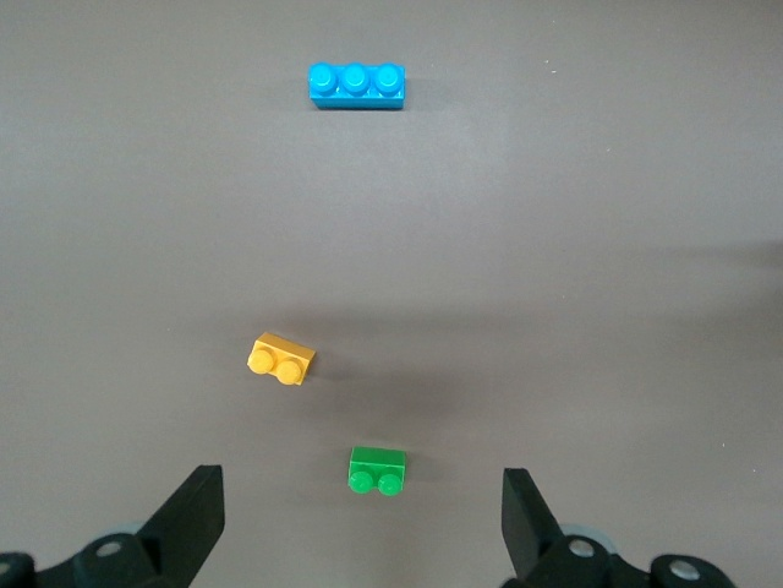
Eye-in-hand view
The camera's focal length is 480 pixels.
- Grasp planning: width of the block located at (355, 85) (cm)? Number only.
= 5
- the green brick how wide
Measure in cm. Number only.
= 6
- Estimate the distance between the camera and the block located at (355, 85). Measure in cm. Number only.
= 46
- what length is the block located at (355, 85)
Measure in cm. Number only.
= 9
